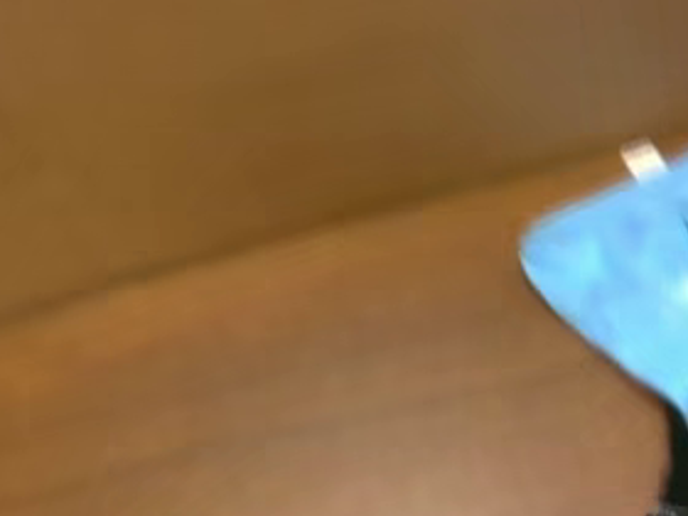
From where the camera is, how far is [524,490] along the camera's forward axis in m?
0.530

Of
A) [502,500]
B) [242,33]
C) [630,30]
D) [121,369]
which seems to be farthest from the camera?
[121,369]

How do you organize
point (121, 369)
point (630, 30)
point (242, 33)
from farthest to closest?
point (121, 369) → point (630, 30) → point (242, 33)

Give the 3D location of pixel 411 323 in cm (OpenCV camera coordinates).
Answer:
(4.9, 4.9, 60.7)

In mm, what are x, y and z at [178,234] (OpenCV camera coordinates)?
(-136, -19, 638)

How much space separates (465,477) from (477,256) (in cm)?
17.4

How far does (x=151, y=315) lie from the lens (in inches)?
25.37

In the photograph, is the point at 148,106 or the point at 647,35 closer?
the point at 148,106

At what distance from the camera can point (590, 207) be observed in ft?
2.078

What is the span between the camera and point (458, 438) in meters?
0.554

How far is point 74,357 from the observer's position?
24.91 inches

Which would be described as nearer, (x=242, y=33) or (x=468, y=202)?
(x=242, y=33)

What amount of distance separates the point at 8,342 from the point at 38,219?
0.132m

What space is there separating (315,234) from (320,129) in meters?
0.113

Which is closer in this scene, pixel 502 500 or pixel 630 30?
pixel 502 500

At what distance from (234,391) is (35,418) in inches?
6.44

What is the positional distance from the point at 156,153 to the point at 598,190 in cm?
34.3

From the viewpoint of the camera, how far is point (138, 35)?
47.7cm

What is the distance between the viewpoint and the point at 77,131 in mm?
525

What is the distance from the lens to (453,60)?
55.2 centimetres

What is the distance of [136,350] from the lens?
629 millimetres

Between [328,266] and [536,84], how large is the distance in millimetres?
208

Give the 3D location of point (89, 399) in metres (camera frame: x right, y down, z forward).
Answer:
(-0.201, 0.112, 0.611)
